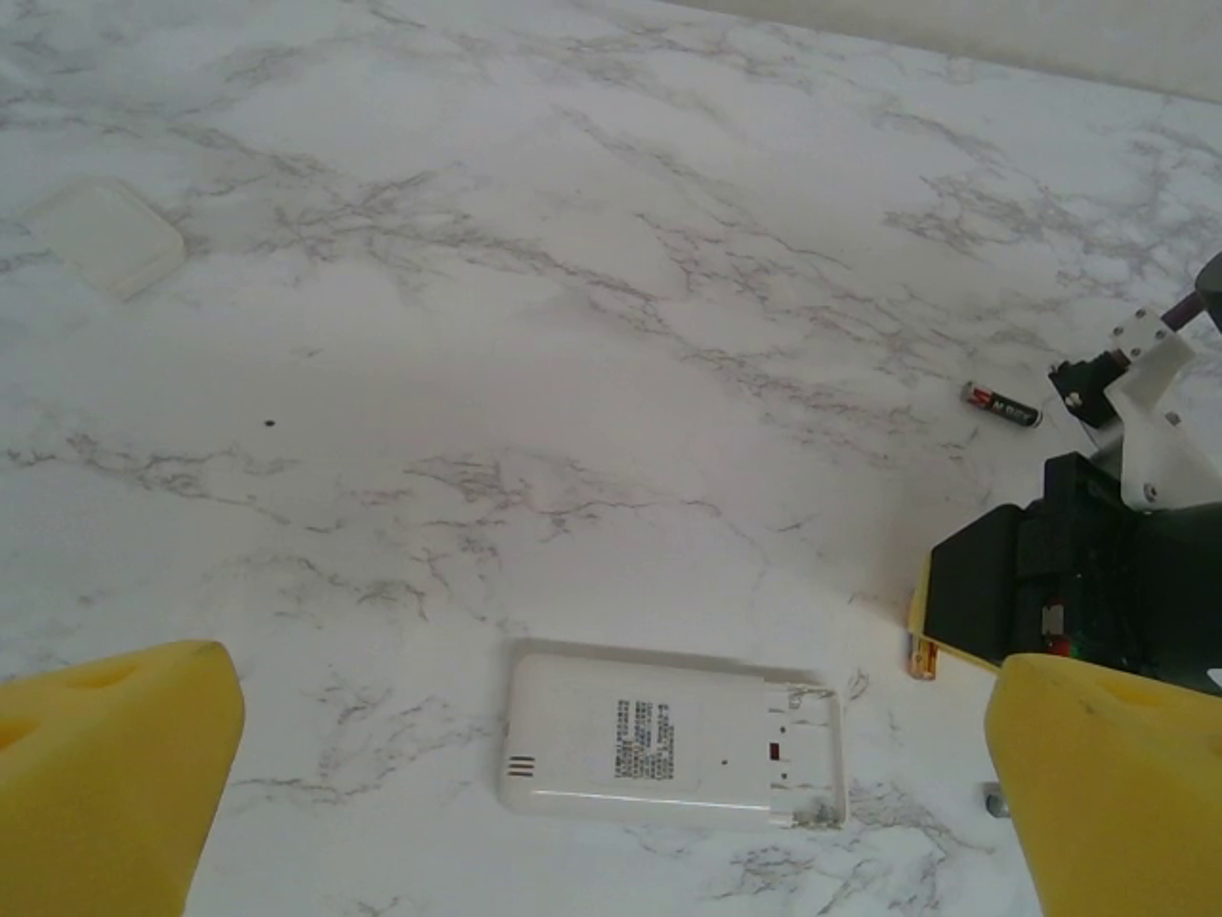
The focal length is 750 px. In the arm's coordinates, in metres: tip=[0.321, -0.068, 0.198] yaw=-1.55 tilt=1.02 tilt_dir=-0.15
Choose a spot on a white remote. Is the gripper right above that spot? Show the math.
White remote: pixel (673, 759)
Spot straight below the gripper: (477, 784)
Gap right in the picture ~ 0.064 m
Gap up in the picture ~ 0.009 m
Picture right, in the arm's axes = (cos(yaw), sin(yaw)) = (cos(-1.55), sin(-1.55)) = (0.021, -1.000)
Picture up, in the arm's axes = (-sin(yaw), cos(yaw)) = (1.000, 0.021)
Move = gap right * picture right + gap up * picture up = 0.064 * (0.021, -1.000) + 0.009 * (1.000, 0.021) = (0.010, -0.064) m
Target = tip + move = (0.321, -0.068) + (0.010, -0.064) = (0.331, -0.132) m
Length of the move = sqrt(0.010**2 + (-0.064)**2) = 0.065 m
Lined up (within 0.02 m)? 0.065 >= 0.02, so no
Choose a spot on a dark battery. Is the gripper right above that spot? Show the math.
Dark battery: pixel (999, 404)
Spot straight below the gripper: (477, 784)
Gap right in the picture ~ 0.248 m
Gap up in the picture ~ 0.185 m
Picture right, in the arm's axes = (cos(yaw), sin(yaw)) = (cos(-1.55), sin(-1.55)) = (0.021, -1.000)
Picture up, in the arm's axes = (-sin(yaw), cos(yaw)) = (1.000, 0.021)
Move = gap right * picture right + gap up * picture up = 0.248 * (0.021, -1.000) + 0.185 * (1.000, 0.021) = (0.190, -0.244) m
Target = tip + move = (0.321, -0.068) + (0.190, -0.244) = (0.511, -0.312) m
Length of the move = sqrt(0.190**2 + (-0.244)**2) = 0.309 m
Lined up (within 0.02 m)? 0.309 >= 0.02, so no
